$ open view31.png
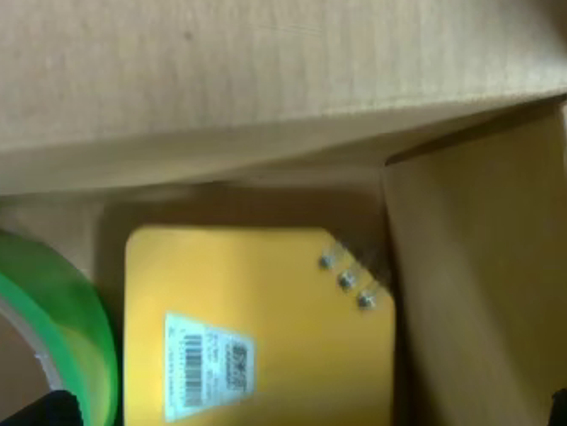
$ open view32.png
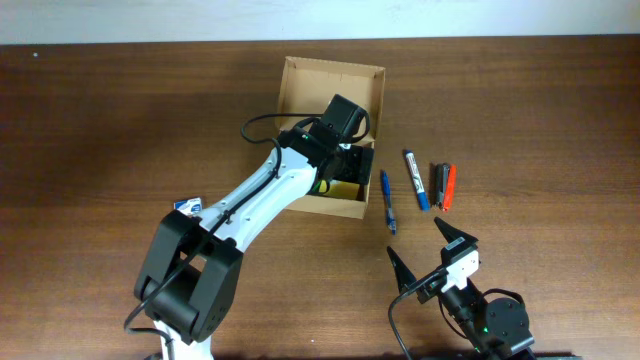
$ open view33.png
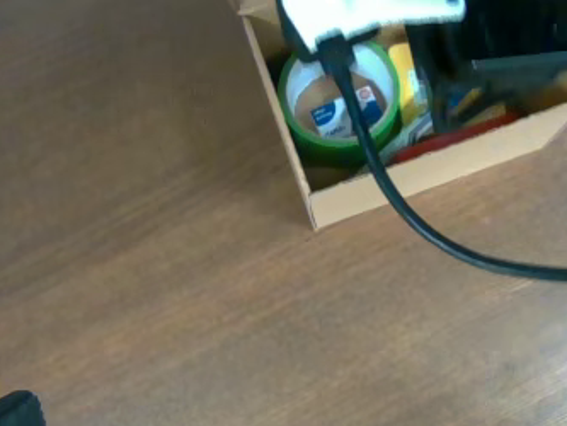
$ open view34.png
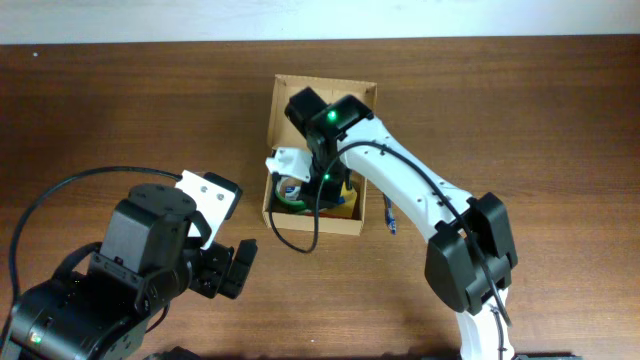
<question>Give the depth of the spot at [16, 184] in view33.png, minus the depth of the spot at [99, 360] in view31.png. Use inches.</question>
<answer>13 inches</answer>
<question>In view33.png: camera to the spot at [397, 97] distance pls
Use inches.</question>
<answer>15 inches</answer>
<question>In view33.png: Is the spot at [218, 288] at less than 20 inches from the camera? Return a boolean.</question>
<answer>true</answer>
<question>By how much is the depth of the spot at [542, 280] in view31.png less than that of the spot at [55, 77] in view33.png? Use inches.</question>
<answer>15 inches</answer>
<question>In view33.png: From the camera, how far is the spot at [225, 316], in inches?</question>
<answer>17 inches</answer>
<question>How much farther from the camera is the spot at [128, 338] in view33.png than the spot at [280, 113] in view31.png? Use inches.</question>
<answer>14 inches</answer>
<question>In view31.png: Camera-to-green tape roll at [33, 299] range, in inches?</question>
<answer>5 inches</answer>
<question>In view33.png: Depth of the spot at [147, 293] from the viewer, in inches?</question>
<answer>17 inches</answer>
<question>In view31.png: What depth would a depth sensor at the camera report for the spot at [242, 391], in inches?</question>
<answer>6 inches</answer>
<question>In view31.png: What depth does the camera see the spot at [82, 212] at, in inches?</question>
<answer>7 inches</answer>
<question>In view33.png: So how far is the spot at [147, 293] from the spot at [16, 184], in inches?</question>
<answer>6 inches</answer>
